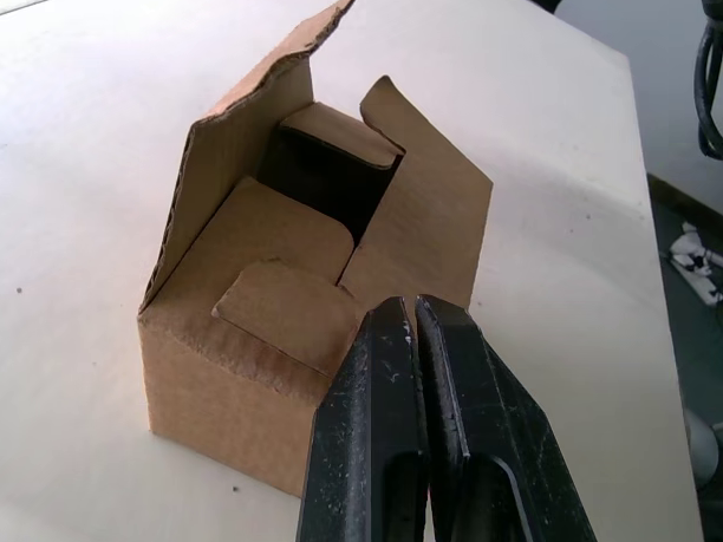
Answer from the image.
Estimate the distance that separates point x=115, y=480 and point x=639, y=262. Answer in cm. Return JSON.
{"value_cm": 31}
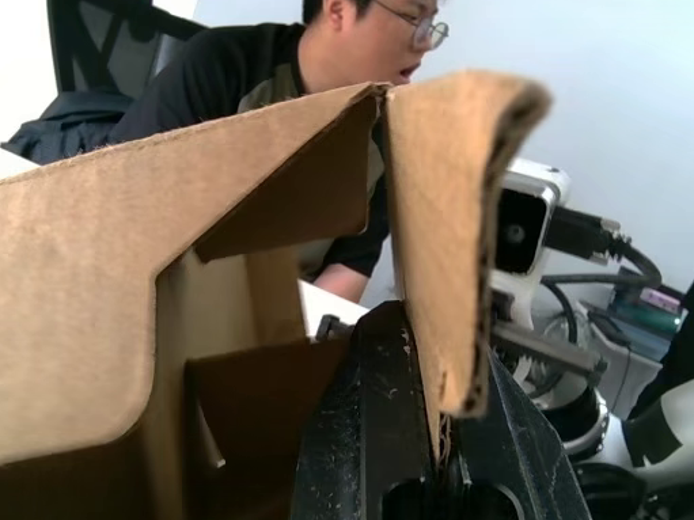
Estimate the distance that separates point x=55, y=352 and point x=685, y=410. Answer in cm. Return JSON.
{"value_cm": 39}
